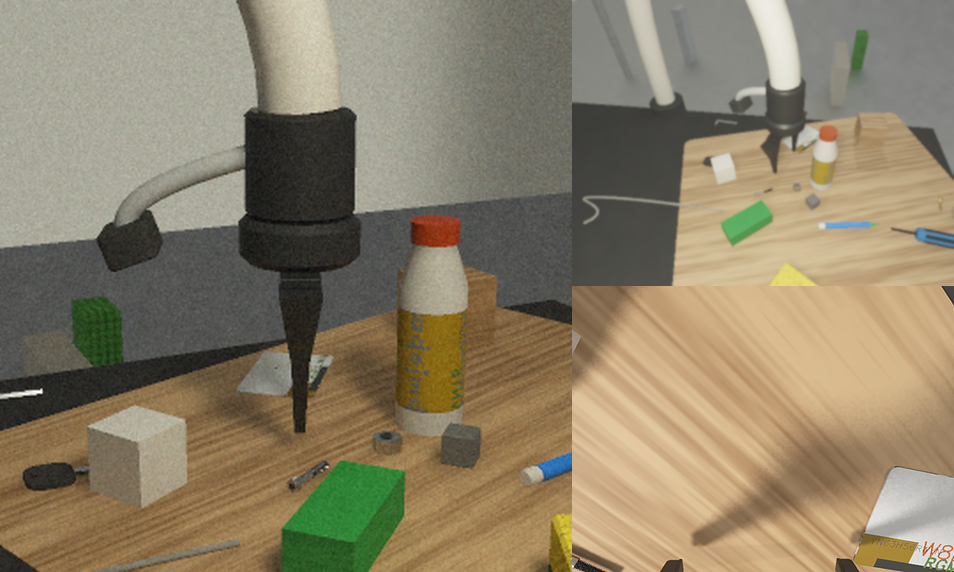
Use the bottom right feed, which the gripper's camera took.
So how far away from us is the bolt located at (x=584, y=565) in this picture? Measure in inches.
5.0

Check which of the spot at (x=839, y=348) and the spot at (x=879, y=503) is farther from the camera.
spot at (x=879, y=503)

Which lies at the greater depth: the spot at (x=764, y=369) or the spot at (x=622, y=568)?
spot at (x=622, y=568)

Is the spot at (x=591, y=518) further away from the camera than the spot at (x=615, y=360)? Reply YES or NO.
YES

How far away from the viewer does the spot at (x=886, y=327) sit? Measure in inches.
4.0

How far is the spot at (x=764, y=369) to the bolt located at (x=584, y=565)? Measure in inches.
4.7

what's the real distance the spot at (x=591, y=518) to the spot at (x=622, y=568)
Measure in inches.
1.2

